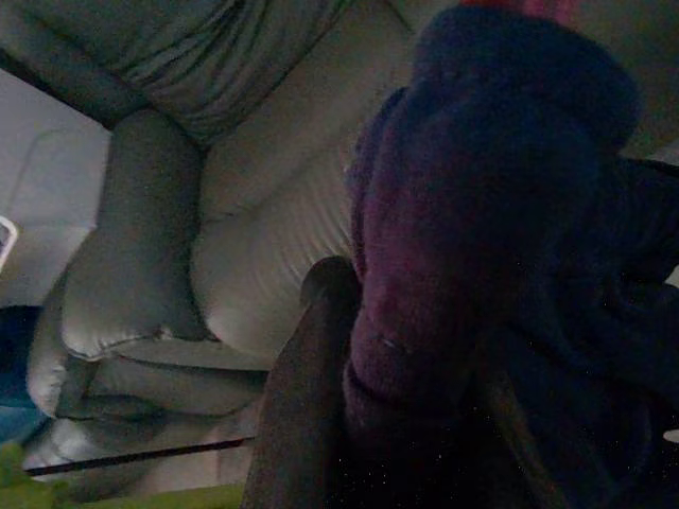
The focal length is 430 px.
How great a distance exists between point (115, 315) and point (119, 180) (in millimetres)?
296

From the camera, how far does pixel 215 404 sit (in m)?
0.979

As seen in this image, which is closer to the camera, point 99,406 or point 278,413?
point 278,413

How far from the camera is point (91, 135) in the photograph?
2.914 ft

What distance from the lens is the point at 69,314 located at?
2.337ft

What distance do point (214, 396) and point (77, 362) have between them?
305 mm

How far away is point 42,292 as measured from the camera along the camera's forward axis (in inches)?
33.07

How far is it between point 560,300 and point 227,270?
625 mm

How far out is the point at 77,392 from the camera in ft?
2.542

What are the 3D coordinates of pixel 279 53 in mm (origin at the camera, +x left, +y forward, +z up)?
(124, 835, 389)

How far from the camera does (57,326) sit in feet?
2.446

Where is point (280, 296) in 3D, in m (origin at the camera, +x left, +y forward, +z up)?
(0.094, 0.649, -0.066)

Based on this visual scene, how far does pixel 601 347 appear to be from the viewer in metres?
0.106

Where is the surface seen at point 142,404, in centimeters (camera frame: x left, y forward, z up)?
(42.0, 89.4, -31.9)

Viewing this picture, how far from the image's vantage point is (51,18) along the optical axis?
2.660 ft

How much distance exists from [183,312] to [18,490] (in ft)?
0.955

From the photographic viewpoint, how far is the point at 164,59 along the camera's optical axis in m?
0.827

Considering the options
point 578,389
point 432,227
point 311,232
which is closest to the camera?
point 432,227

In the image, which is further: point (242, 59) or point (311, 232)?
point (242, 59)

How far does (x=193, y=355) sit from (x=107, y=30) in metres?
0.632

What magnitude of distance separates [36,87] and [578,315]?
1145 millimetres

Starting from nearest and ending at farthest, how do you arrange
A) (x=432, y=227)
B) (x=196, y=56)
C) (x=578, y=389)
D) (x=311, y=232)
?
(x=432, y=227)
(x=578, y=389)
(x=311, y=232)
(x=196, y=56)
